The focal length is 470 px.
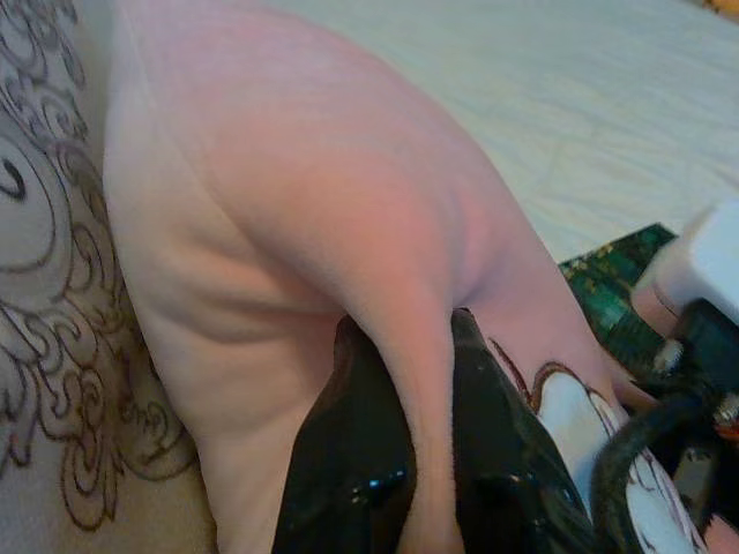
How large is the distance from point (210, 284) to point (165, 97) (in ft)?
0.183

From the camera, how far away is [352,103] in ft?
0.395

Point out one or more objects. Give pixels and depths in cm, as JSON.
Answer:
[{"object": "pink pillow", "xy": [345, 219], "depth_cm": 8.0}]

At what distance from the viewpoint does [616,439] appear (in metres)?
0.113

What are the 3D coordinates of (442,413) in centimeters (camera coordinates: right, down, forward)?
(0.9, 1.8, 6.3)

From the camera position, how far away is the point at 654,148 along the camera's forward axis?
49.5 cm

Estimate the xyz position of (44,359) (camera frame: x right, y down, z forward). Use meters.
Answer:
(-0.084, 0.021, 0.121)

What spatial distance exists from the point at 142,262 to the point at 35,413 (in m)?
0.045

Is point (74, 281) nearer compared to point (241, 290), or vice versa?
point (241, 290)

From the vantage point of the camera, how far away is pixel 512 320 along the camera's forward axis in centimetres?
12.0

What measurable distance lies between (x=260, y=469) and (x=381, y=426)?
7.7 centimetres

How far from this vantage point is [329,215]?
3.25 inches

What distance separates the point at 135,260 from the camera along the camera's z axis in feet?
0.394

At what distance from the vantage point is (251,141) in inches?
4.07

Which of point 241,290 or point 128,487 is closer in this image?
point 241,290

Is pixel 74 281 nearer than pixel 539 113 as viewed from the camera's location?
Yes

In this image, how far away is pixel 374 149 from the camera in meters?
0.099

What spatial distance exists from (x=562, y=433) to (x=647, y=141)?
0.504 meters
